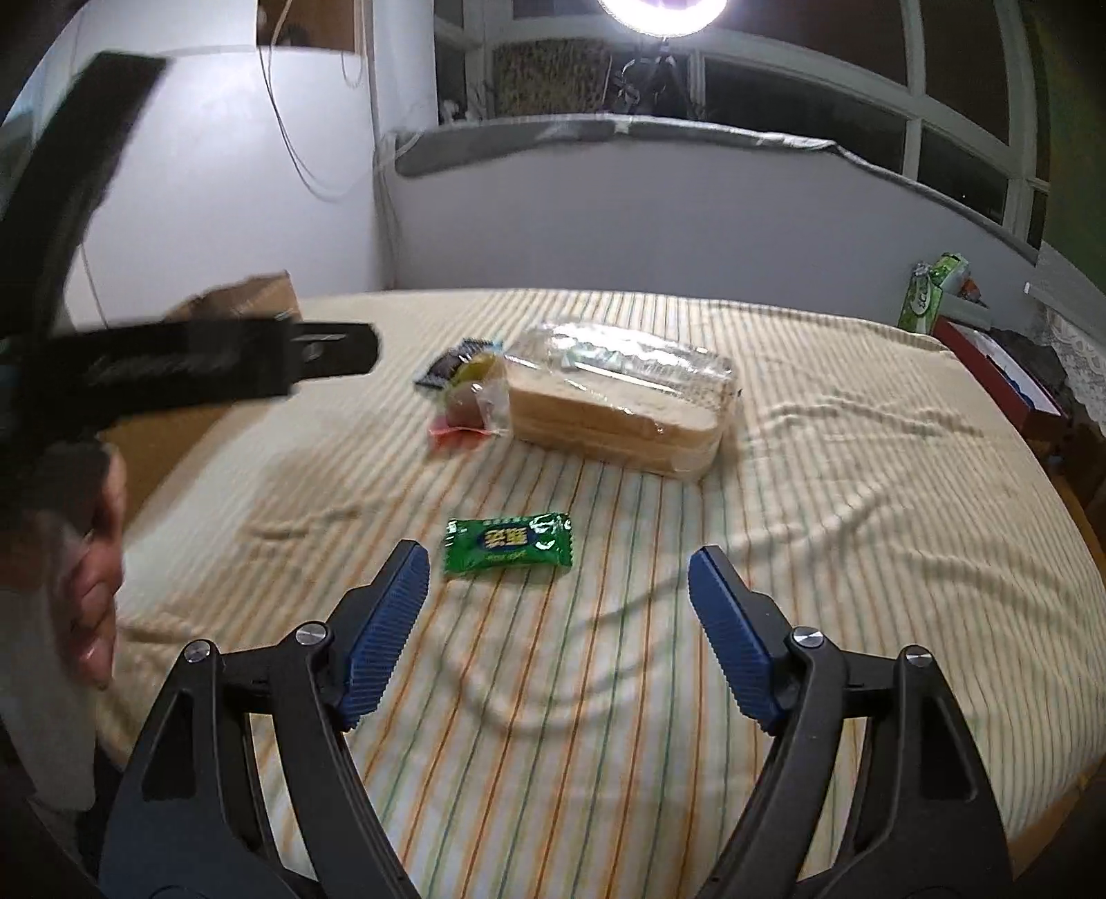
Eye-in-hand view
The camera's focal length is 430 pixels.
What's the biggest dimension of the green candy packet? No need to be exact.

2 inches

is the bagged bread loaf thinner than 2 inches across

no

Depth-wise, which is further back, the striped bedsheet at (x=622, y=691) or the bagged bread loaf?

the bagged bread loaf

